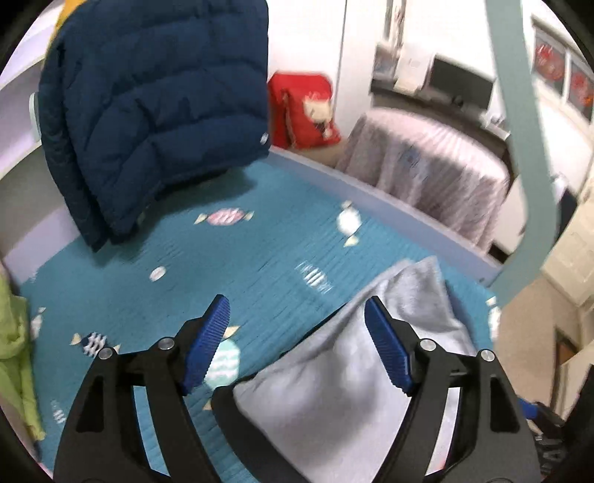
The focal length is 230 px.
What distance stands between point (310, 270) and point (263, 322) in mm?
161

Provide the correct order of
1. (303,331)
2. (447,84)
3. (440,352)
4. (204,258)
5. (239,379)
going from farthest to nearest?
(447,84)
(204,258)
(303,331)
(239,379)
(440,352)

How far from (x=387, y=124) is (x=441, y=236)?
0.355 metres

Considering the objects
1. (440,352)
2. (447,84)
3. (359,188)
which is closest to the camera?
(440,352)

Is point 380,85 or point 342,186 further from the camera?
point 380,85

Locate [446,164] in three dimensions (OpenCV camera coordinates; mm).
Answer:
(373, -188, 463)

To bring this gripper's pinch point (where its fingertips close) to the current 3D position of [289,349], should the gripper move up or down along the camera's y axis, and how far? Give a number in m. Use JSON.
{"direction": "down", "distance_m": 0.167}

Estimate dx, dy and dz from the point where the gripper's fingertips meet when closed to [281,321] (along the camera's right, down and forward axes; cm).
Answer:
(-3.2, 12.4, 28.7)

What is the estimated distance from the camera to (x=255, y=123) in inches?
19.66

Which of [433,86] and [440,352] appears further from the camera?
[433,86]

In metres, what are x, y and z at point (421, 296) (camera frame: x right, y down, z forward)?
(0.128, 0.060, 0.206)

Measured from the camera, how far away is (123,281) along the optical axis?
43.5cm

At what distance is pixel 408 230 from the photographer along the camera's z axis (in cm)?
58.4

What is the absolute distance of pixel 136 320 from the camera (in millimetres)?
374

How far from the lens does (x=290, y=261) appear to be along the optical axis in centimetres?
52.4

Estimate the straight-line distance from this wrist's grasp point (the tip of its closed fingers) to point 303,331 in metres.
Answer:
0.310

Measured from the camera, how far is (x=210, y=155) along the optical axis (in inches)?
19.20

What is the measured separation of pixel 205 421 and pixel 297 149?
1056 millimetres

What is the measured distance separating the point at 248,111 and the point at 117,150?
312 mm

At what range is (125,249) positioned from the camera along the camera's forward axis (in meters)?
0.504

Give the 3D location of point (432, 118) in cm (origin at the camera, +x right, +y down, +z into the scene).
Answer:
(81.8, -73.2, 106.1)

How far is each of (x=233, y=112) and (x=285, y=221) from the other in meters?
0.318

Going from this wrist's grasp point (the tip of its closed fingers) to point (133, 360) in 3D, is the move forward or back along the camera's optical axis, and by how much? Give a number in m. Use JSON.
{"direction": "back", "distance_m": 0.072}

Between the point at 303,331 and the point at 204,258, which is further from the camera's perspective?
the point at 204,258

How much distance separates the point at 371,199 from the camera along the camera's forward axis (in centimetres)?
62.2

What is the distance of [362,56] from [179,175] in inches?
53.98

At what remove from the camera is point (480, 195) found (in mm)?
465
